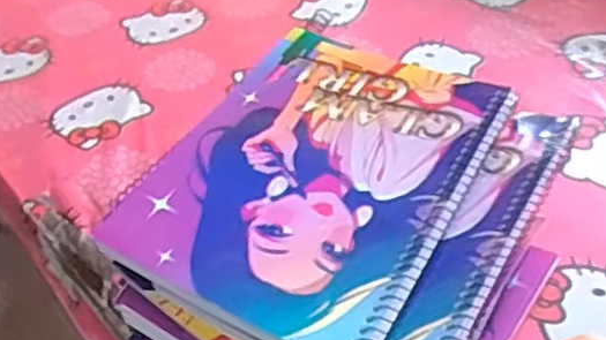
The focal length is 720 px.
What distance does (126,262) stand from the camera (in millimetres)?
358

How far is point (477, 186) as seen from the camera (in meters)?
0.38

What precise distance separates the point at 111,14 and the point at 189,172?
0.42m

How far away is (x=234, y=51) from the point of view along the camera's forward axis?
689 mm

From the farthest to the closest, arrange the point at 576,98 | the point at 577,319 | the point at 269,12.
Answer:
the point at 269,12
the point at 576,98
the point at 577,319

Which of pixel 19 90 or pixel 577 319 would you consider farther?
pixel 19 90

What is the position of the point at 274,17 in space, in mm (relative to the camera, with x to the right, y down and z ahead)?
(-29, -151, 724)

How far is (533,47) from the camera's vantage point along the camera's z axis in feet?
2.11

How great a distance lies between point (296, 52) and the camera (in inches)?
18.03

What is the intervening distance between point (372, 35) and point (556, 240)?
0.936ft

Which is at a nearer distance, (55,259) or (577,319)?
(577,319)

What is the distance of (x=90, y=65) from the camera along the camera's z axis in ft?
2.20

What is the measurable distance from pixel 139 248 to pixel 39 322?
141.6cm

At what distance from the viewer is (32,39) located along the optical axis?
711 mm

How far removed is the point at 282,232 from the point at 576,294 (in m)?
0.20

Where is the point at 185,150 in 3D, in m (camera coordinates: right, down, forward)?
(-0.065, -0.011, 0.397)

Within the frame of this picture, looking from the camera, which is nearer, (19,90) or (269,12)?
(19,90)

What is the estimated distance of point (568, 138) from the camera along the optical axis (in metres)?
0.40

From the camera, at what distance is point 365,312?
0.33 m

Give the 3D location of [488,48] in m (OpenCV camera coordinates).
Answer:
(0.167, -0.109, 0.649)

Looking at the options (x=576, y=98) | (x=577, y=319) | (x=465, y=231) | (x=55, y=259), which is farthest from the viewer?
(x=576, y=98)

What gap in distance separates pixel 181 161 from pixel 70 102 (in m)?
0.28
